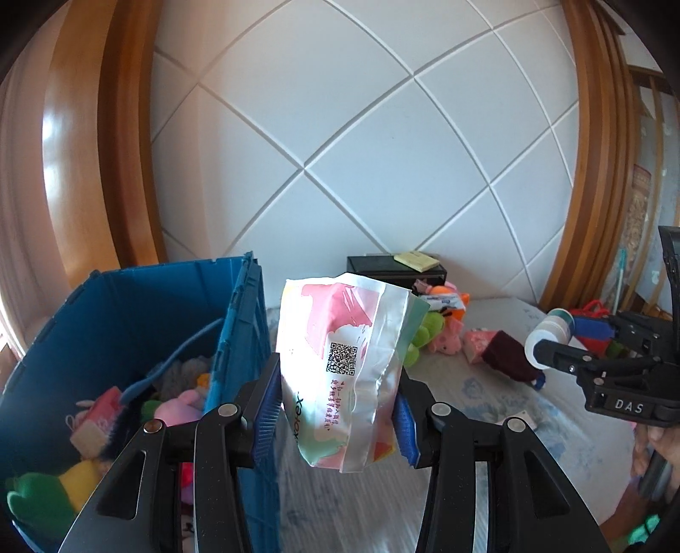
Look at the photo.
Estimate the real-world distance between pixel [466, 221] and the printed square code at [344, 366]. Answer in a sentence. I'd say 860 mm.
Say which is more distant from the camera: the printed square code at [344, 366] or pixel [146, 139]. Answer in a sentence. I'd go with pixel [146, 139].
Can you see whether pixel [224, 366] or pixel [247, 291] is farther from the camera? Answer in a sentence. Pixel [247, 291] is more distant.
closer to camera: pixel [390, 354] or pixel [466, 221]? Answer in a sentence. Pixel [390, 354] is the nearer one.
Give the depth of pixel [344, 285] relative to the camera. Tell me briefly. Maybe 89 mm.
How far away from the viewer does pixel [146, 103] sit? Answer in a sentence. It's 426 mm away.
